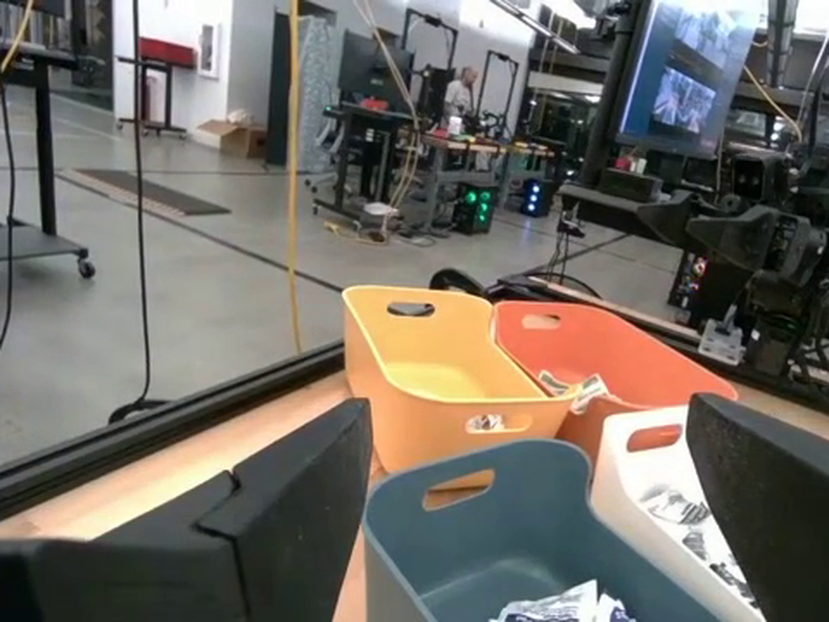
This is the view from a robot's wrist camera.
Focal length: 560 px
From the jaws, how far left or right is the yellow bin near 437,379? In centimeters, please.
For the yellow bin near 437,379: 4.5 cm left.
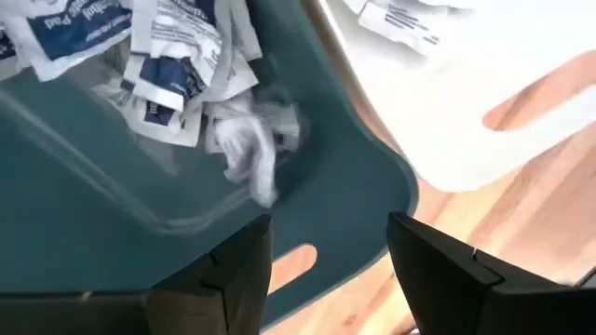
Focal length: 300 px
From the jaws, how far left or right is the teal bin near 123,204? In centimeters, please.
For the teal bin near 123,204: 11.1 cm left.
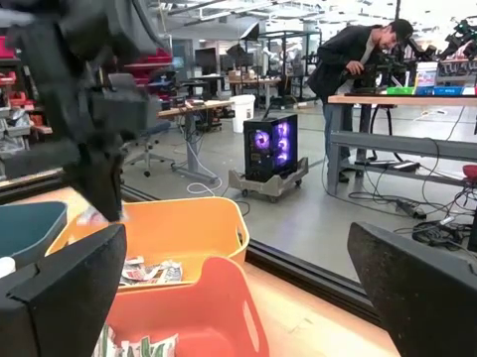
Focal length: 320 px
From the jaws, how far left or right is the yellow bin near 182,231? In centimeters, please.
For the yellow bin near 182,231: 4.1 cm left.
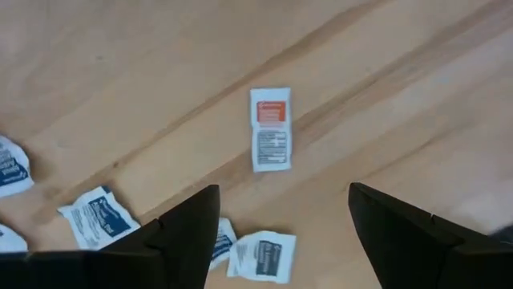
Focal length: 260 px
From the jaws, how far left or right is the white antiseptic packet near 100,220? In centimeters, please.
For the white antiseptic packet near 100,220: 13.6 cm left.
